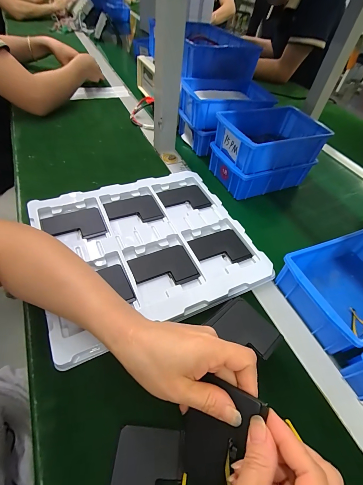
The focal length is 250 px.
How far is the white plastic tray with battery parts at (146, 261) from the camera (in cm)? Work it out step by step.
Endpoints: (51, 356), (270, 260)
Physical span: about 38.7 cm
Span in pixels = sqrt((270 - 51)^2 + (356 - 260)^2) = 239 px
Depth = focal length * physical span / span in pixels = 250 * 38.7 / 239 = 40.5 cm
